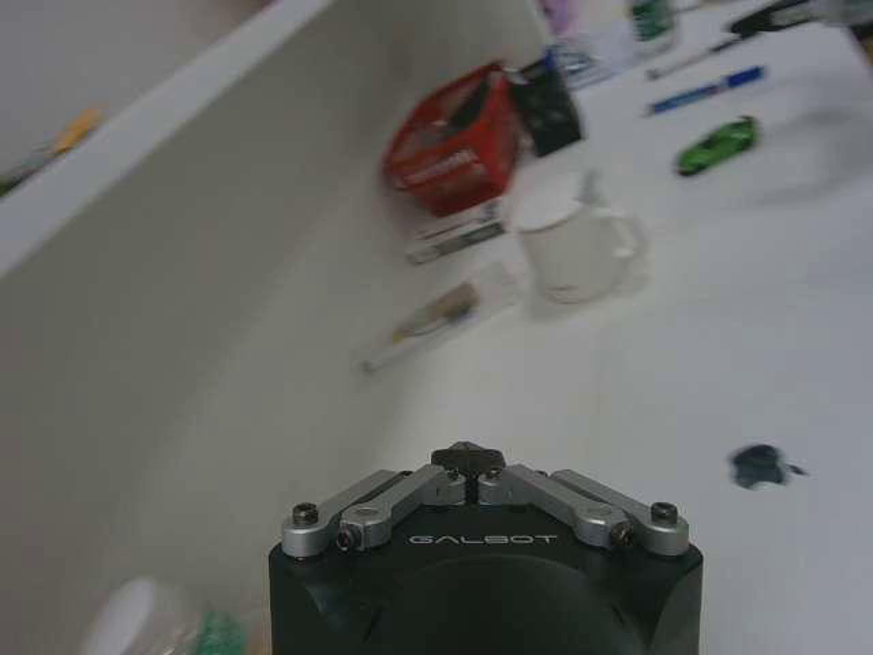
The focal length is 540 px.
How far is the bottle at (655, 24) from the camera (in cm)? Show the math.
Real size ≈ 5.9 cm
Edge pixels: (634, 29), (674, 21)
Size in pixels = √((674 − 634)² + (29 − 21)²) = 41 px
Distance = focal length × real size / size in pixels = 540 × 5.9 / 41 = 77.7 cm
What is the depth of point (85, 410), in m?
0.414
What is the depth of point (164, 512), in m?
0.449
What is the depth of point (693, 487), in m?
0.336
